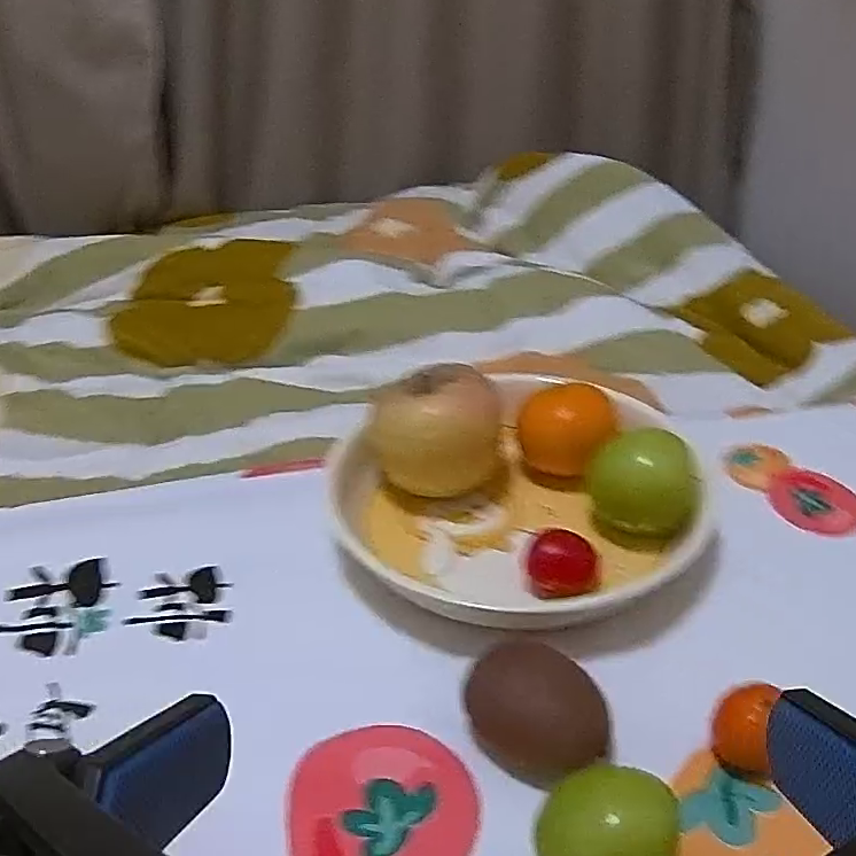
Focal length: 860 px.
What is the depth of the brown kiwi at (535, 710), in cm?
33.8
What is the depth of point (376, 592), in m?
0.41
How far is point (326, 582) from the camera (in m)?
0.42
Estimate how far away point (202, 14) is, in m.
1.10
